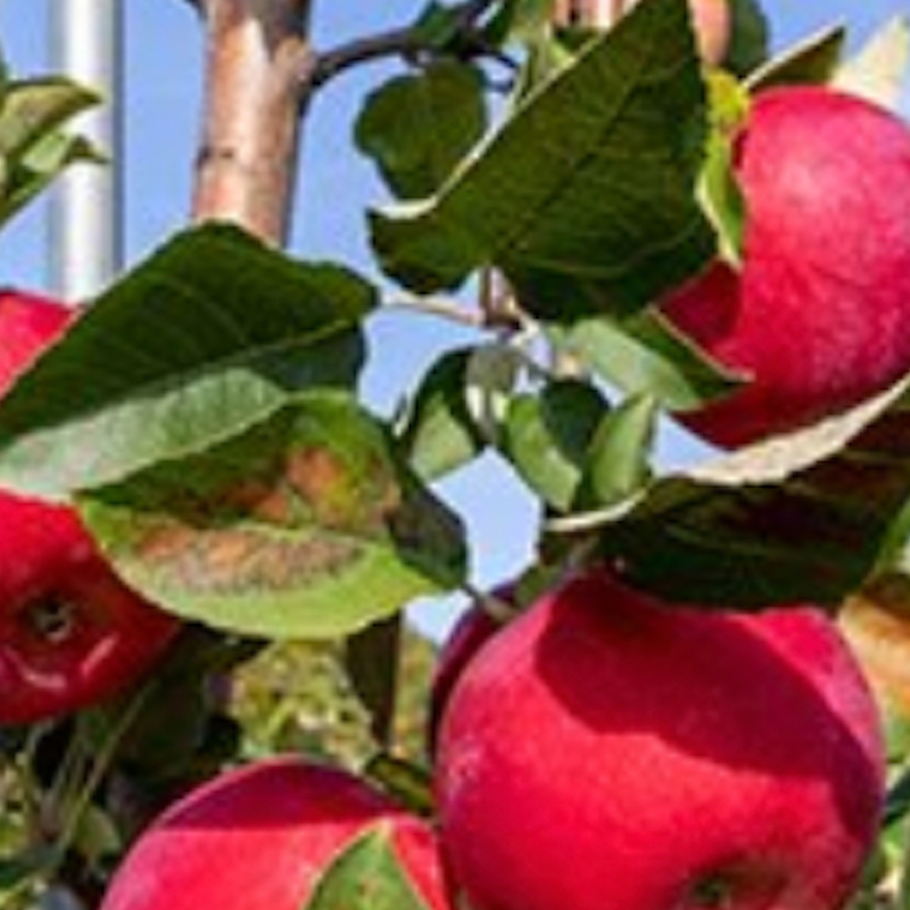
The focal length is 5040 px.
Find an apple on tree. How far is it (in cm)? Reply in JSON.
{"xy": [656, 791], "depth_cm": 87.7}
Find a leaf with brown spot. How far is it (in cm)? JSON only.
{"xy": [283, 527], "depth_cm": 89.3}
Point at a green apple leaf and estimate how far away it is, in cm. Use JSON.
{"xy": [808, 495], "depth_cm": 86.0}
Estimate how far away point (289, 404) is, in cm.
88.4
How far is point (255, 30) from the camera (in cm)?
103.5
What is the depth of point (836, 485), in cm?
85.7
